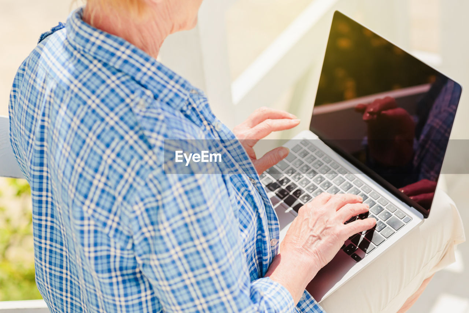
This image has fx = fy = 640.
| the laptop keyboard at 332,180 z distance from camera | 1.054 metres |
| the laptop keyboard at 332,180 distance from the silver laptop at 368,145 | 0.083 metres |
